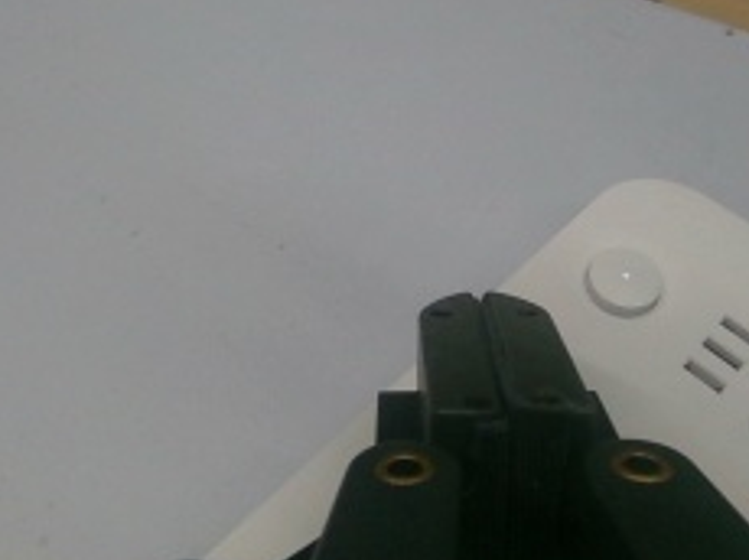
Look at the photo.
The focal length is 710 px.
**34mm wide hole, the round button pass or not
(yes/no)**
Yes.

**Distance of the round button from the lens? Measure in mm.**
132mm.

